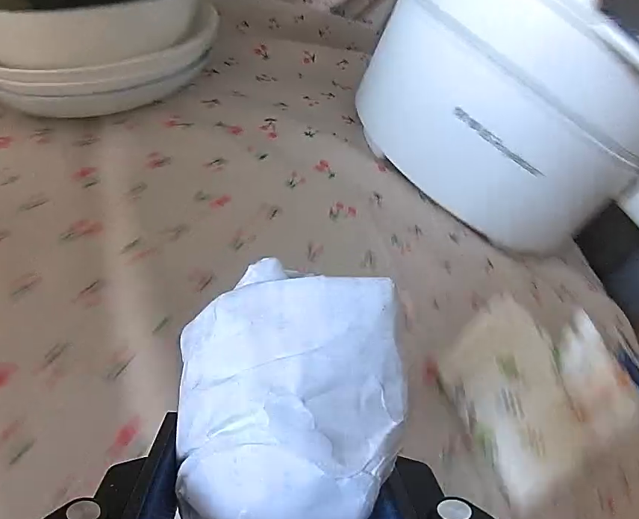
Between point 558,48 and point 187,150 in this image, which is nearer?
point 558,48

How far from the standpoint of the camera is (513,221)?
0.294 m

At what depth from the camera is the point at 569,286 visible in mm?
332

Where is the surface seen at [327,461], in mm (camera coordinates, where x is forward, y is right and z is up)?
(80, 2, -37)

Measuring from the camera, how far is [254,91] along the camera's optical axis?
330 mm

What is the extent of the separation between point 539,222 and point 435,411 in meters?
0.163

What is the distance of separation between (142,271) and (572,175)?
257 mm

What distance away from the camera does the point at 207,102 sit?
0.300 metres

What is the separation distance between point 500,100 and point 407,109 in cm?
6.6

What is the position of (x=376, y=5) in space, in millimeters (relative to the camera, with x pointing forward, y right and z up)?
(437, 66, 272)

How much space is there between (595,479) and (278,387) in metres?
0.245

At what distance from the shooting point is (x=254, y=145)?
0.933 feet

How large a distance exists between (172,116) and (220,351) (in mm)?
225

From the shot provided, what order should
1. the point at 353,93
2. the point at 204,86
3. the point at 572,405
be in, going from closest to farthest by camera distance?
the point at 572,405, the point at 204,86, the point at 353,93

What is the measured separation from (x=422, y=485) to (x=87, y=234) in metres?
0.191

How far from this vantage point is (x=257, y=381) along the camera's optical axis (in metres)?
0.089

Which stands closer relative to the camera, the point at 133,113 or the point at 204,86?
the point at 133,113

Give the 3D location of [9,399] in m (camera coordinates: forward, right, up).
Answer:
(0.146, -0.122, -0.053)

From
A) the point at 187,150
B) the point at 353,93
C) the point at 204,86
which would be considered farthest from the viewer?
the point at 353,93

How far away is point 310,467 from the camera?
0.078 metres

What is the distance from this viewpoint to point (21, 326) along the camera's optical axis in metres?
0.166

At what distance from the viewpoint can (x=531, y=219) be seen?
29.2 cm

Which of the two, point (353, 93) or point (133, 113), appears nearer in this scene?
point (133, 113)
